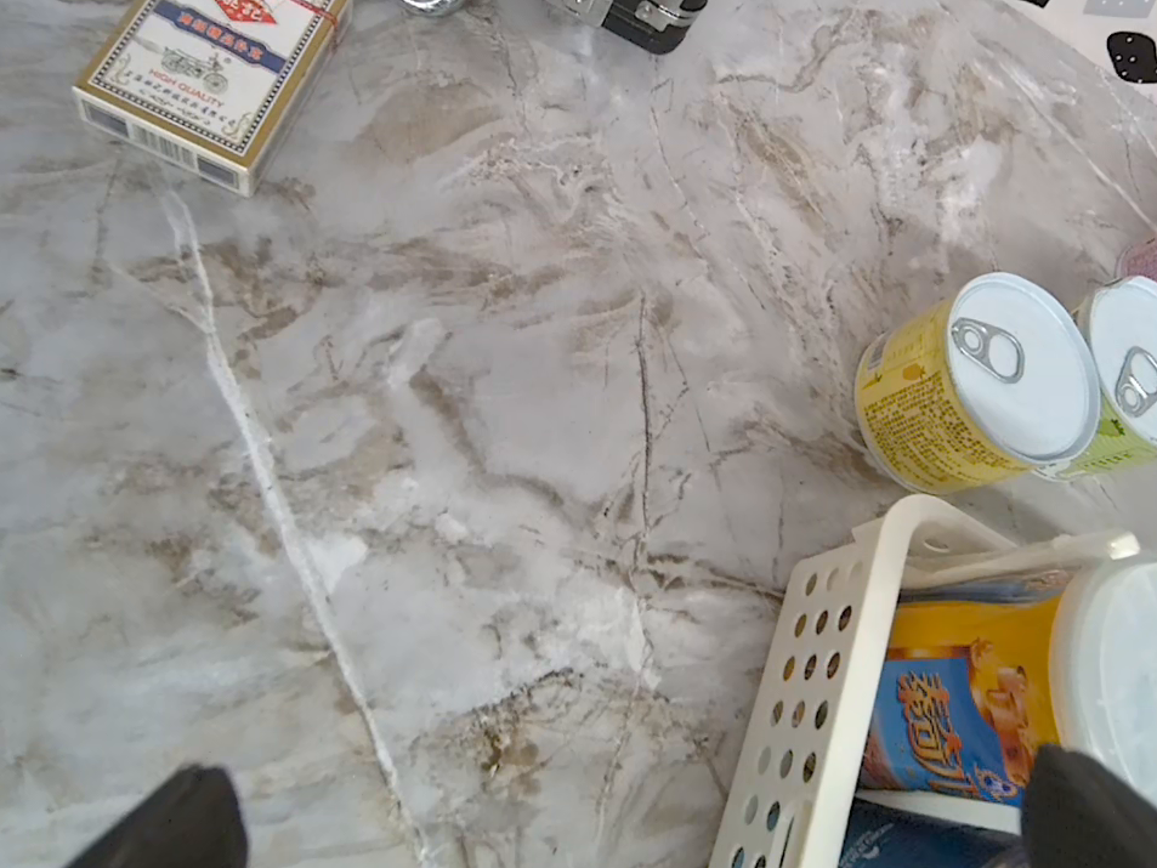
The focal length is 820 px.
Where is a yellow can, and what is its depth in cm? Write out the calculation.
Pixel: (976, 392)
Endpoints: (858, 418), (1087, 349)
Size in the image = √((1087 - 858)² + (418 - 349)²) = 239 px
True size ≈ 9.5 cm
Distance = focal length × true size / size in the image = 820 × 9.5 / 239 = 32.6 cm
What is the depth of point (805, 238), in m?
0.383
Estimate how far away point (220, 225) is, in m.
0.288
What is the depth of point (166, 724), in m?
0.239
